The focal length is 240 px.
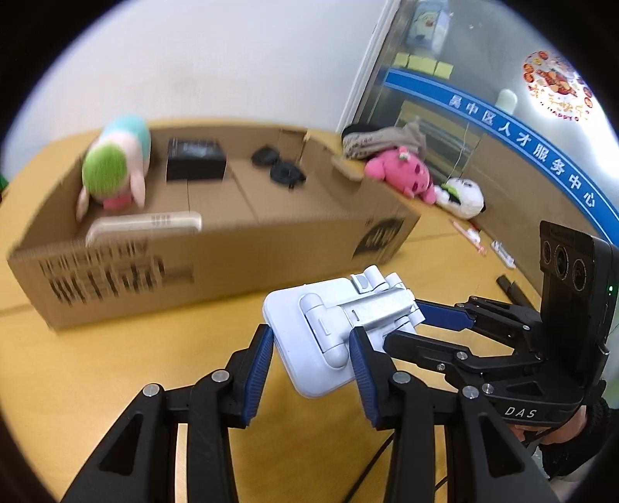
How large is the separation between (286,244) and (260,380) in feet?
0.42

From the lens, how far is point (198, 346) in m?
0.17

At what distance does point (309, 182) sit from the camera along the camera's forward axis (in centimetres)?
44.5

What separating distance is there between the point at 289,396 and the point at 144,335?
13.3cm

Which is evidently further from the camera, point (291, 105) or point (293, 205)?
point (291, 105)

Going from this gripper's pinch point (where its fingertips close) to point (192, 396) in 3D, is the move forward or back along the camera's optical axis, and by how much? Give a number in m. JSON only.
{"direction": "back", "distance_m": 0.068}

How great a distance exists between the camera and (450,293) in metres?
0.33

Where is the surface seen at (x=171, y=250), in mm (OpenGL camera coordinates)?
(-96, 12, -143)

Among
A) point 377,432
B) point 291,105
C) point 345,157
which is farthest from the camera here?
point 291,105

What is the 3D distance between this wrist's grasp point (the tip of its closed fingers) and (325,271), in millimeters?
131

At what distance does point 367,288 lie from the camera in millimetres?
162

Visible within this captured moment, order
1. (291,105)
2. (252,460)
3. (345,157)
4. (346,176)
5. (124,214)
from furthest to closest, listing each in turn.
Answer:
1. (291,105)
2. (345,157)
3. (346,176)
4. (124,214)
5. (252,460)

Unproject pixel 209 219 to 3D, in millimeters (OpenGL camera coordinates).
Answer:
(-129, 60, -277)

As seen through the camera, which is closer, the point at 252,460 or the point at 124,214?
the point at 252,460

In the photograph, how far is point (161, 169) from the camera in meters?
0.34

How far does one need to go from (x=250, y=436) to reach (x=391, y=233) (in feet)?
0.84

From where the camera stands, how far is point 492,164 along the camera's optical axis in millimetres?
597

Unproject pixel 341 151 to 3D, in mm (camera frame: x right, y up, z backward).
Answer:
(106, 406, -757)

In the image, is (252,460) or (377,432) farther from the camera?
(377,432)

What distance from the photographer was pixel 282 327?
0.12 metres

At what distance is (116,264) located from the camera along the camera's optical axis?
0.404ft

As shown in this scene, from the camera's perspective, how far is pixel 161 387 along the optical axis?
64mm

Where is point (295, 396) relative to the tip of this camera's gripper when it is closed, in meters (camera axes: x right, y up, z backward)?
(-0.012, -0.068, -0.038)

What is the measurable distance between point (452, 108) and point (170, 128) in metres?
0.94

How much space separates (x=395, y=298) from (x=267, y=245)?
0.10 meters

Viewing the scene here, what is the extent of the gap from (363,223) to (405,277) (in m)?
0.14

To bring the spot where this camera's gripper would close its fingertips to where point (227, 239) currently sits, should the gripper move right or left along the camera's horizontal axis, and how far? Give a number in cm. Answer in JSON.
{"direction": "left", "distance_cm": 6.0}
